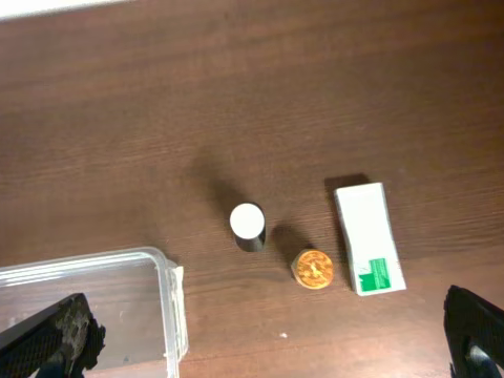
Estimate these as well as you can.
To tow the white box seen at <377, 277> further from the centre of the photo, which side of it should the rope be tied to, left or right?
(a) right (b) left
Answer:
a
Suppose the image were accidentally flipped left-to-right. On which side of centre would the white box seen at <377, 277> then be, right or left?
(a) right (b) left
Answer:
b
